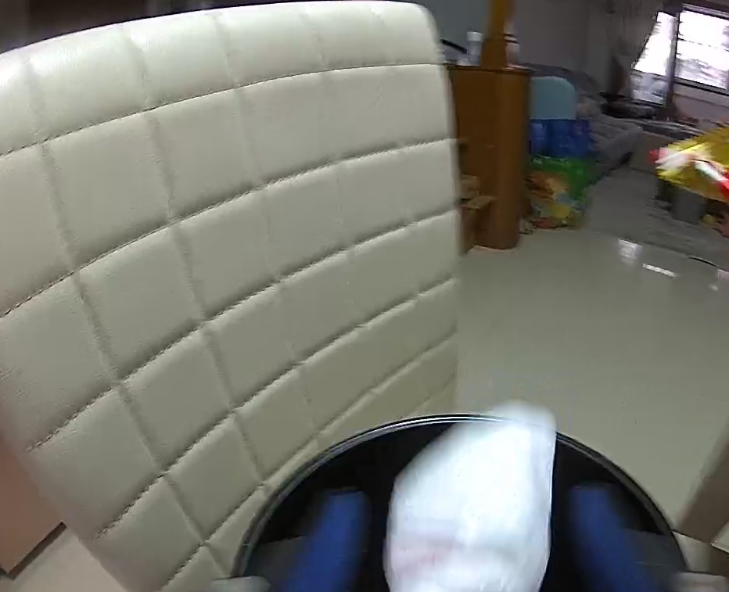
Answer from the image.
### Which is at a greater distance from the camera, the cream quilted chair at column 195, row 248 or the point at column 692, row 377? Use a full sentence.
Of the cream quilted chair at column 195, row 248 and the point at column 692, row 377, the one farther from the camera is the point at column 692, row 377.

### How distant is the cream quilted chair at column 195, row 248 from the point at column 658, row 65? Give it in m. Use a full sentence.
The real-world distance between the point at column 658, row 65 and the cream quilted chair at column 195, row 248 is approximately 5.92 m.

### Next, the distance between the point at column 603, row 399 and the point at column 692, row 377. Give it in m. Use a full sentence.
The straight-line distance between the point at column 603, row 399 and the point at column 692, row 377 is 0.37 m.

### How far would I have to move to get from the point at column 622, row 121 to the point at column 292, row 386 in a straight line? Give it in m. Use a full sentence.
From the point at column 622, row 121 to the point at column 292, row 386 it is 4.82 m.

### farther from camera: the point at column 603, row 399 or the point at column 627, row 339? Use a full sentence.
Of the point at column 603, row 399 and the point at column 627, row 339, the one farther from the camera is the point at column 627, row 339.

